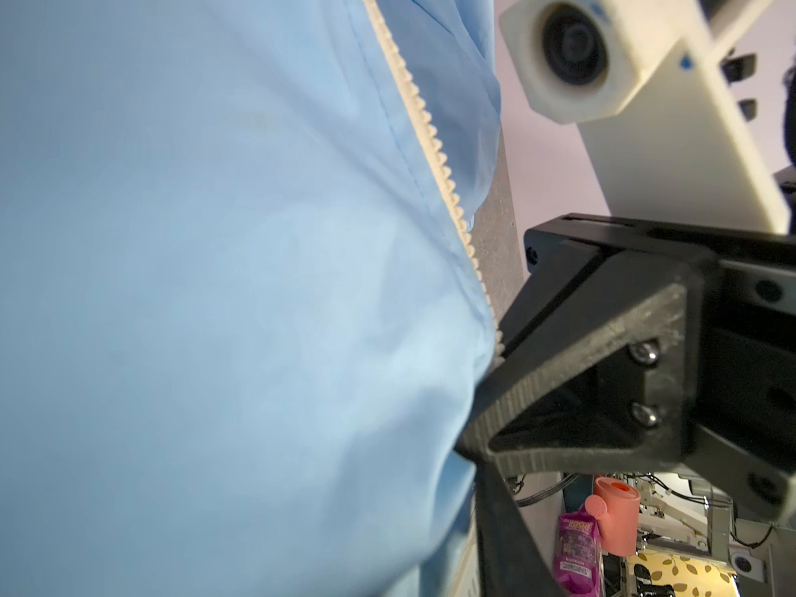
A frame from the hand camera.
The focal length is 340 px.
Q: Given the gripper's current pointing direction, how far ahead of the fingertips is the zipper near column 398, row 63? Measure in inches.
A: Around 0.8 in forward.
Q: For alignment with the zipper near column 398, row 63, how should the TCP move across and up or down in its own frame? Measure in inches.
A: Move the gripper 0.2 in left and 3.8 in up.
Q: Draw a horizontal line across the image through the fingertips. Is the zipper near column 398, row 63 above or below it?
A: In the image, the zipper near column 398, row 63 is above the fingertips.
